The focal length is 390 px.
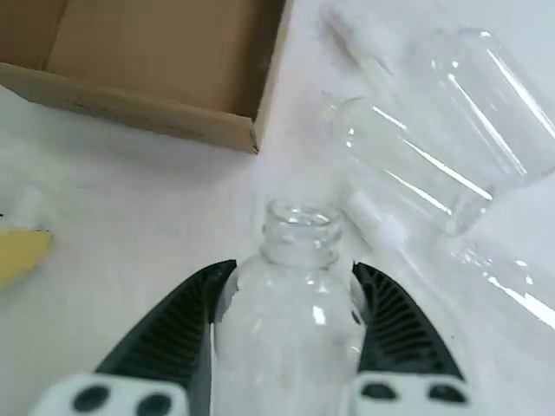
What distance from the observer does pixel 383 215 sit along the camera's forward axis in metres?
0.244

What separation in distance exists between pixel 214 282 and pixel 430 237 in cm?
17.0

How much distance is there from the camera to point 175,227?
24.3 cm

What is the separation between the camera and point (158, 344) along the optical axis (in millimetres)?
90

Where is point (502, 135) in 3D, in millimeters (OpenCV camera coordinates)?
(141, -47, 253)

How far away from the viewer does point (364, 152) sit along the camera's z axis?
250 millimetres

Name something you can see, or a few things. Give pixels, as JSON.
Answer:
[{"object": "clear bottle", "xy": [291, 347]}]

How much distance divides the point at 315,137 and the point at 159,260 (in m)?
0.124

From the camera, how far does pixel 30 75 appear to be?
0.198m

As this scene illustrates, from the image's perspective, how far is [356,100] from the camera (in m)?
0.254

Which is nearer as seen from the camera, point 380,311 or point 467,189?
point 380,311

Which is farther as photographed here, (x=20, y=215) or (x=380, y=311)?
(x=20, y=215)

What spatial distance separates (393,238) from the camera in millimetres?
244

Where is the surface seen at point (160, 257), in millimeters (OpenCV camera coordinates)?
(-76, 30, 240)

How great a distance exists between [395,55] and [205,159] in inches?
5.58

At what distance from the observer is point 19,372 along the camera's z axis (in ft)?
0.754

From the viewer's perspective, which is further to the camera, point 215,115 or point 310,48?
point 310,48

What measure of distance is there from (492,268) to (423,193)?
62mm
